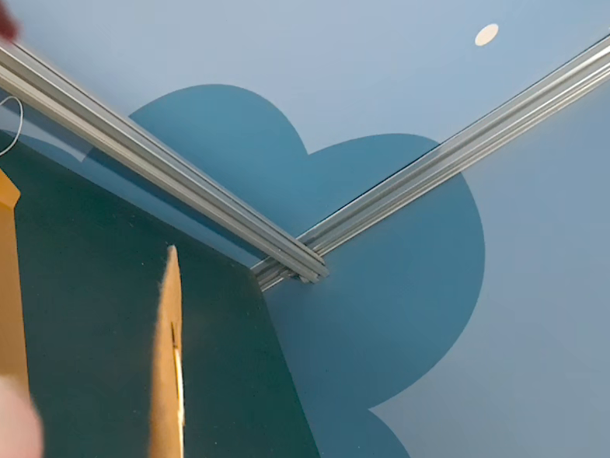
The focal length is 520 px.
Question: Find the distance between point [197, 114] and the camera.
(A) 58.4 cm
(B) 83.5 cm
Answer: (A) 58.4 cm

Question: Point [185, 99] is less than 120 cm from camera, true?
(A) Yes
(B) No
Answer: (A) Yes

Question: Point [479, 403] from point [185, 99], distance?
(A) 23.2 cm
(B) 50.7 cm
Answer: (B) 50.7 cm

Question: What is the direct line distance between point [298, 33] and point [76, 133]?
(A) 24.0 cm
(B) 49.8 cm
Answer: (A) 24.0 cm

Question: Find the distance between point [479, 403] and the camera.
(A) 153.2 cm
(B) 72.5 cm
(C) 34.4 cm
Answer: (B) 72.5 cm

